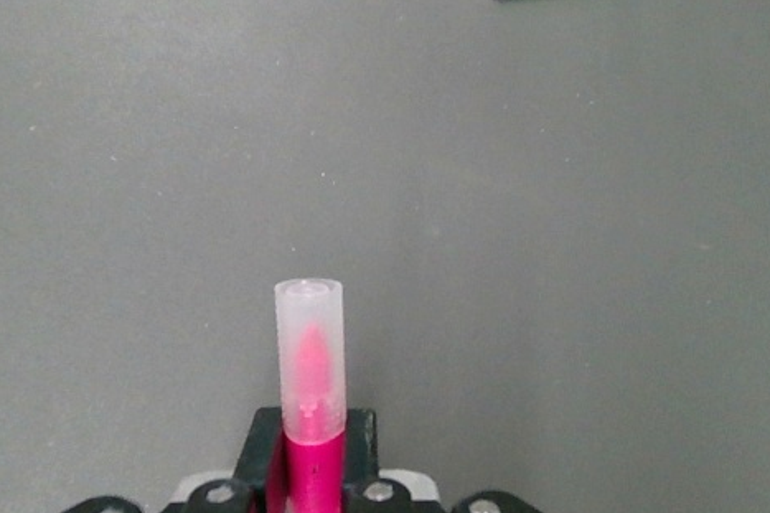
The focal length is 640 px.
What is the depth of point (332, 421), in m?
0.14
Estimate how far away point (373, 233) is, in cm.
35.8
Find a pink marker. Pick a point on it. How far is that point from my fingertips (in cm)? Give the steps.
Where the fingertips would meet: pixel (317, 476), depth: about 16.4 cm
Pink marker: pixel (307, 302), depth: about 13.5 cm
Forward = object depth - fingertip depth = 13.5 - 16.4 = -2.9 cm
Right of the fingertips: about 0.0 cm
Down from the fingertips: about -4.8 cm
Distance = sqrt(forward^2 + right^2 + down^2) = sqrt((-2.9)^2 + 0.0^2 + (-4.8)^2) = 5.6 cm
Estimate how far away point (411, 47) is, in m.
0.42
